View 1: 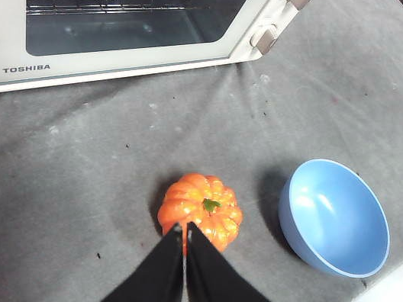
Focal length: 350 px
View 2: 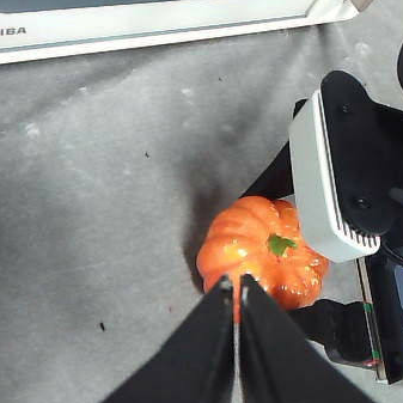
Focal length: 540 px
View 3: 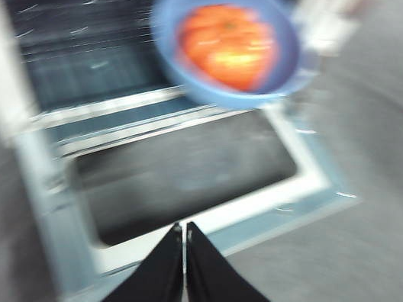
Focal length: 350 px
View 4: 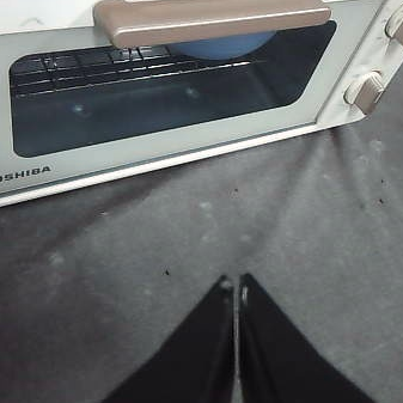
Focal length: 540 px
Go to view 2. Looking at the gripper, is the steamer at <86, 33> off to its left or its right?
Left
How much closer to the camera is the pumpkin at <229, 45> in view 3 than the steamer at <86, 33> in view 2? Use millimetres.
58 millimeters
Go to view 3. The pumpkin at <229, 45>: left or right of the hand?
Right
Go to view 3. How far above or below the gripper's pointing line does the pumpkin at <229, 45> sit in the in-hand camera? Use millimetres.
51 millimeters up
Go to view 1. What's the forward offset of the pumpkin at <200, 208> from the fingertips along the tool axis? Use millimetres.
187 millimeters
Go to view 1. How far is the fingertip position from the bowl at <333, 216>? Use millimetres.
378 millimeters
